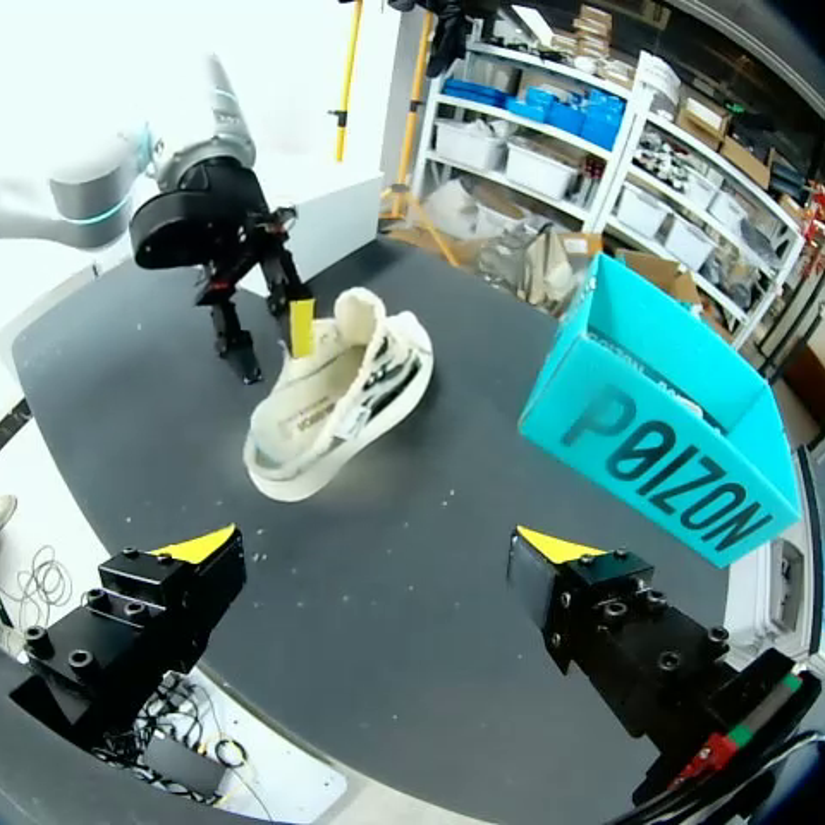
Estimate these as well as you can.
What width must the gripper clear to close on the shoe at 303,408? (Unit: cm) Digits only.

11.7

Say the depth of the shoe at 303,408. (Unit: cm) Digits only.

34.5

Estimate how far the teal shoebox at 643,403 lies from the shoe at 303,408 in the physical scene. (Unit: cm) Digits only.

33.2

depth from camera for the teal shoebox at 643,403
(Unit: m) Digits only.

0.278

